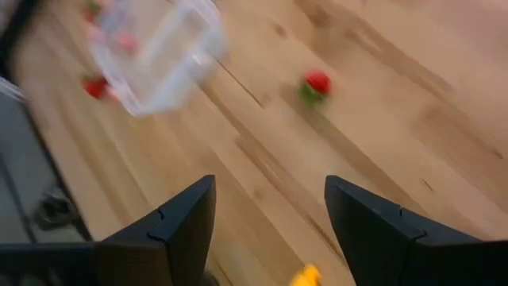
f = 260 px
Prompt: how far do I still have to push forward to be even with the strawberry at (317, 83)
In millimeters, please. A rough figure will do. Digits only.
Response: 188

Prompt: The strawberry at (317, 83) sideways from the fingers: how far, in millimeters? A rough figure will do. Digits only. Positive means right.
Response: 58

